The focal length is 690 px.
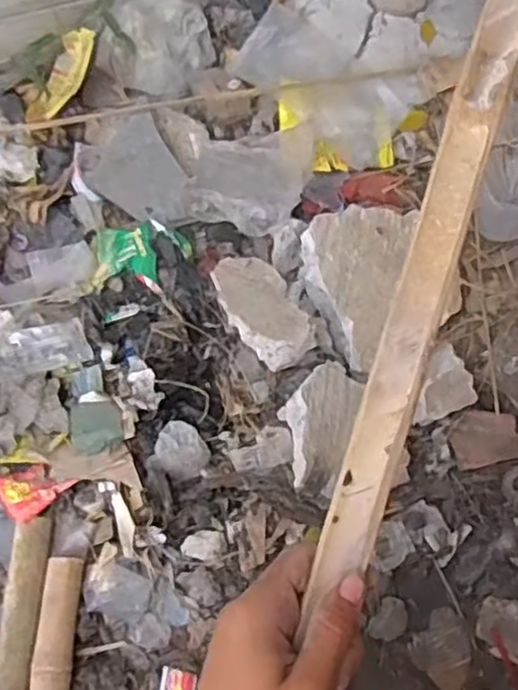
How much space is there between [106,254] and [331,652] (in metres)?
0.724

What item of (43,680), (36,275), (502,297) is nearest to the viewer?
(43,680)

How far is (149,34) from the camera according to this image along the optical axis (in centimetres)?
99.8

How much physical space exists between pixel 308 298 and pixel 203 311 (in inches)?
5.27

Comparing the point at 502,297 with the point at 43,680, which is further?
the point at 502,297

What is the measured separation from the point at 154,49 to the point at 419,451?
628 millimetres

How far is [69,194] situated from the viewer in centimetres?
99.1

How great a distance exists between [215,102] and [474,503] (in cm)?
63.0

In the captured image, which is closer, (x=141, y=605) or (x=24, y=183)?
(x=141, y=605)

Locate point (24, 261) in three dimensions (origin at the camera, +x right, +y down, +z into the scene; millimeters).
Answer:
(-295, -95, 966)

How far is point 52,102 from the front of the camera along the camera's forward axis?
1024mm

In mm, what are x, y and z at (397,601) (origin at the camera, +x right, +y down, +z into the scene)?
(155, 289, 723)

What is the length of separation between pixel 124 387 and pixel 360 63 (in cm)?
52.2

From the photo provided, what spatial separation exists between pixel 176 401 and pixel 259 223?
25.1cm

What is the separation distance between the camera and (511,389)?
80.4 centimetres

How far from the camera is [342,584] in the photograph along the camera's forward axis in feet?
1.122

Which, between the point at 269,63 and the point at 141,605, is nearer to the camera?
the point at 141,605

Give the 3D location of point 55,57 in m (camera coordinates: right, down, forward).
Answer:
(-0.263, -0.371, 1.048)

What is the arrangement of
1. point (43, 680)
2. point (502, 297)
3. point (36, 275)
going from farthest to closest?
point (36, 275) > point (502, 297) > point (43, 680)

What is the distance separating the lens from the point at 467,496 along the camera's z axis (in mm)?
759

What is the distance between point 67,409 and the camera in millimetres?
878

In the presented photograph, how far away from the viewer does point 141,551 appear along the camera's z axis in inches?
30.57

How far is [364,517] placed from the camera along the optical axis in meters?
0.355
